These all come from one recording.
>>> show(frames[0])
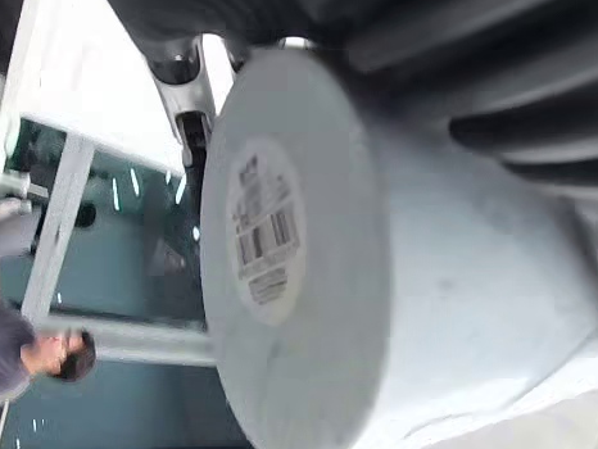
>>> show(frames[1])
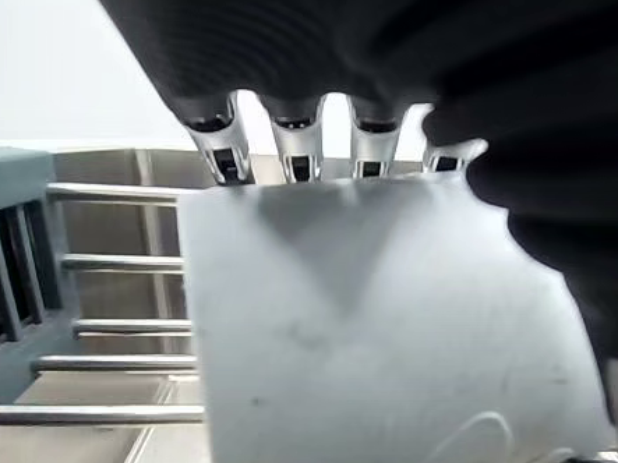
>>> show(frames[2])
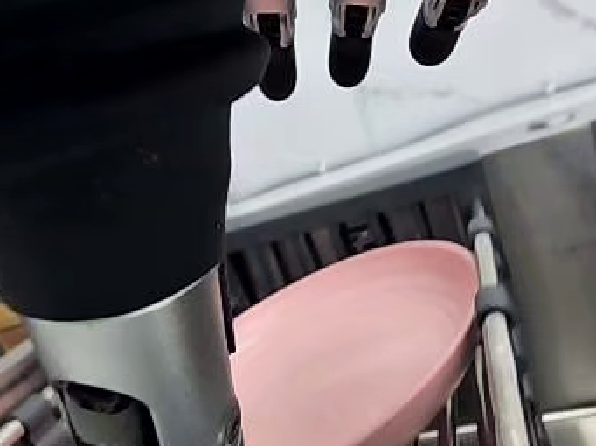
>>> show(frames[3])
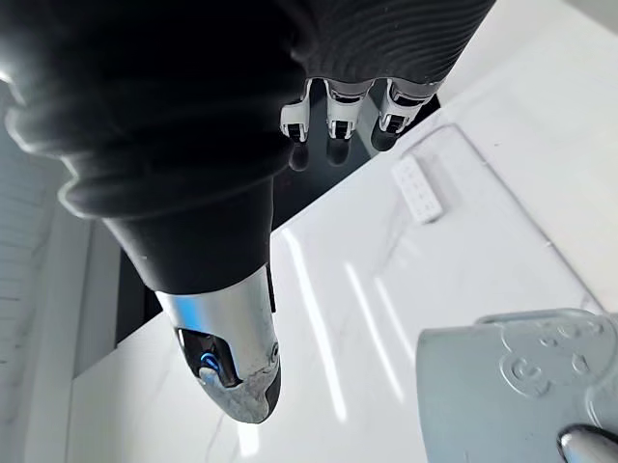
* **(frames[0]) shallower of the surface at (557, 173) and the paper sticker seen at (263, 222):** surface at (557, 173)
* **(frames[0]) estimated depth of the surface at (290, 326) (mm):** 77
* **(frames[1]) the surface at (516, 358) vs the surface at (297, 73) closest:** surface at (297, 73)
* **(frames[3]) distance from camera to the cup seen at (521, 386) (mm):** 104
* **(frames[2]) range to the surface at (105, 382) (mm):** 75
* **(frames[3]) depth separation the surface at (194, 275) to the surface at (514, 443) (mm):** 36
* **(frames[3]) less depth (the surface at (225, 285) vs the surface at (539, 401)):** surface at (225, 285)
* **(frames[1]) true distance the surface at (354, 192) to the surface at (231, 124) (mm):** 38
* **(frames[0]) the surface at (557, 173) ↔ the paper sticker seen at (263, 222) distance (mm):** 53
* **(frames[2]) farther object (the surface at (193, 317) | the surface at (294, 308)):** surface at (294, 308)
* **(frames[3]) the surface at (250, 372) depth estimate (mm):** 81
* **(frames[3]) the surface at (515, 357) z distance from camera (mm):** 108
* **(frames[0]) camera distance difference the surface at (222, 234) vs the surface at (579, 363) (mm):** 30
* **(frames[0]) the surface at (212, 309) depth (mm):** 110
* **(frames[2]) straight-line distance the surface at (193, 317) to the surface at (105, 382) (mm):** 16
